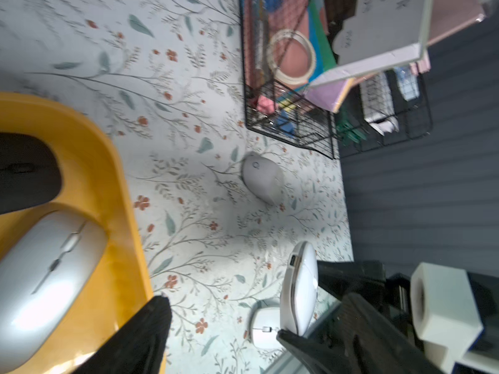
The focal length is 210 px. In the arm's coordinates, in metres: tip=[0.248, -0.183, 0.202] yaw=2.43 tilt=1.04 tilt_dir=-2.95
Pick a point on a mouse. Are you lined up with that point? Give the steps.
Mouse: at (8, 316)
Where the gripper would land, going straight down: (147, 280)
Offset right in the picture ~ -0.075 m
Offset up in the picture ~ -0.017 m
Picture right, in the arm's axes = (cos(yaw), sin(yaw)) = (cos(2.43), sin(2.43)) = (-0.757, 0.653)
Picture up, in the arm's axes = (-sin(yaw), cos(yaw)) = (-0.653, -0.757)
Move = offset right * picture right + offset up * picture up = -0.075 * (-0.757, 0.653) + (-0.017) * (-0.653, -0.757) = (0.068, -0.036) m
New position = tip + move = (0.248, -0.183) + (0.068, -0.036) = (0.316, -0.219) m
Length of the move = sqrt(0.068**2 + (-0.036)**2) = 0.077 m
Lined up (within 0.02 m)? 0.077 >= 0.02, so no
